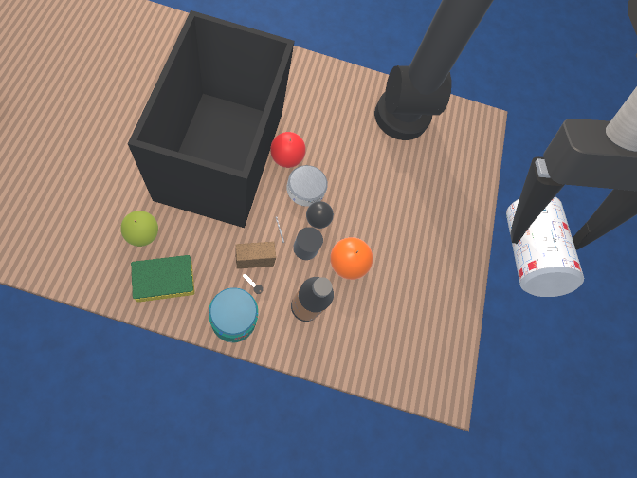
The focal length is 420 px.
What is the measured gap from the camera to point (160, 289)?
2.503 feet

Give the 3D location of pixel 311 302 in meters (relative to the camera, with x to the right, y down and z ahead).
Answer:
(-0.014, 0.105, 0.705)

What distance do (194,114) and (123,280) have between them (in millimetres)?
404

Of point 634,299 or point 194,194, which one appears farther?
point 634,299

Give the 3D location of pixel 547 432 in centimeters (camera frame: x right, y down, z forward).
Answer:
(78.0, 66.3, 153.8)

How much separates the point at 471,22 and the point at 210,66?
50.1cm

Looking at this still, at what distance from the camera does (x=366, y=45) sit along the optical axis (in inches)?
78.19

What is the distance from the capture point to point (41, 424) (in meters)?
1.240

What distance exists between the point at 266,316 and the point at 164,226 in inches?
10.97

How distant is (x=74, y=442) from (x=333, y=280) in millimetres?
1023

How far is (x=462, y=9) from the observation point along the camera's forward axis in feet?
2.396

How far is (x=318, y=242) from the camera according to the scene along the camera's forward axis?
0.833 m

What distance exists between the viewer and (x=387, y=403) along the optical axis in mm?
810

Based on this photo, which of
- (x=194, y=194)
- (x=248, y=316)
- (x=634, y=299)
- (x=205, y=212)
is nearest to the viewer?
(x=248, y=316)

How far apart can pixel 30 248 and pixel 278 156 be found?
0.524 meters

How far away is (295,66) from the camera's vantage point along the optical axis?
3.397ft

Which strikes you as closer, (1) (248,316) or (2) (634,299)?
(1) (248,316)

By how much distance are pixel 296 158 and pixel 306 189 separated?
68 mm

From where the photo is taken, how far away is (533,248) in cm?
54.2

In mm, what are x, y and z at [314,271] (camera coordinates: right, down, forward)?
(-11, 67, 869)

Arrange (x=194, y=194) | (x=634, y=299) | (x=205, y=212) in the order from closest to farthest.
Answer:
(x=194, y=194)
(x=205, y=212)
(x=634, y=299)

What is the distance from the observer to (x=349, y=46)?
6.446 ft

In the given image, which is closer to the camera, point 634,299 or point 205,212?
point 205,212
